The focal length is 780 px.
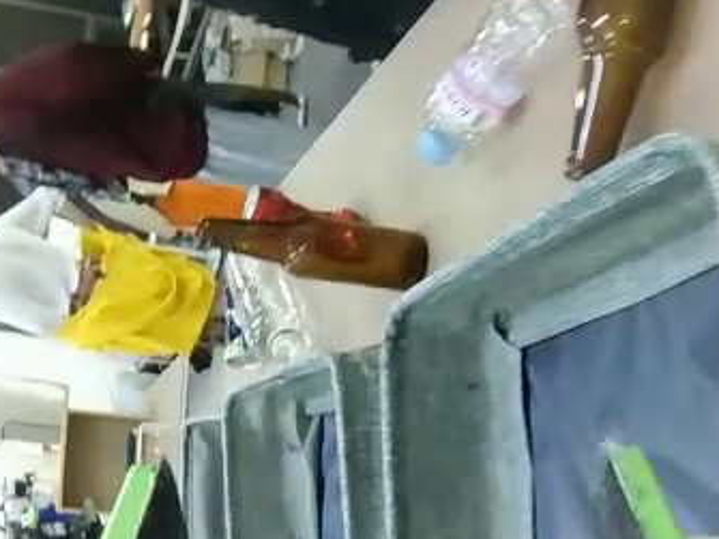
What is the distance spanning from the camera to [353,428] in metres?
0.550

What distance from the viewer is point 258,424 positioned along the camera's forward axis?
0.803m

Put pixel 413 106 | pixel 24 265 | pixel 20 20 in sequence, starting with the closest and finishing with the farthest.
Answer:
pixel 413 106, pixel 24 265, pixel 20 20

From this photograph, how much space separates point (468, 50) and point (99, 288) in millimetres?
2329

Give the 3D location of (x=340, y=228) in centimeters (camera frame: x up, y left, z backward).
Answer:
(3.4, 1.6, -64.5)

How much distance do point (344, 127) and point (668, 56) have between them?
0.523 meters

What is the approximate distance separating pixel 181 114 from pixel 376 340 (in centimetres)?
163.1

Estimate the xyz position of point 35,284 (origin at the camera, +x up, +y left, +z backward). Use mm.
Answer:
(-52, 1124, -2526)

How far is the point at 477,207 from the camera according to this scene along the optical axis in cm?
58.8

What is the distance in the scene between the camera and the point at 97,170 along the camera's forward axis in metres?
2.140

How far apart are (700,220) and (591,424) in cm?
14.2

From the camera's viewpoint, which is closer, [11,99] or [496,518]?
[496,518]

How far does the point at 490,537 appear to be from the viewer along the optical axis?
479 millimetres

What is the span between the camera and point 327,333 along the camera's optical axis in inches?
33.39

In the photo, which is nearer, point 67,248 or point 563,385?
point 563,385

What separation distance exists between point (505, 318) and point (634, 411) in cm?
12.5

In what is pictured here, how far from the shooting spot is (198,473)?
1.102m

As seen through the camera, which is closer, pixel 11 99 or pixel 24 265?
pixel 11 99

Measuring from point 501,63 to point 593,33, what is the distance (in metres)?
0.164

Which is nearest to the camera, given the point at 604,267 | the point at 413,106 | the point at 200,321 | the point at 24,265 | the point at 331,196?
the point at 604,267

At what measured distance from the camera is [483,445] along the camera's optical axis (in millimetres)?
504

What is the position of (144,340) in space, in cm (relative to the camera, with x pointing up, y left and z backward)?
(-26.9, 81.6, -285.8)

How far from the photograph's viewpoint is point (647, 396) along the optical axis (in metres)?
0.391
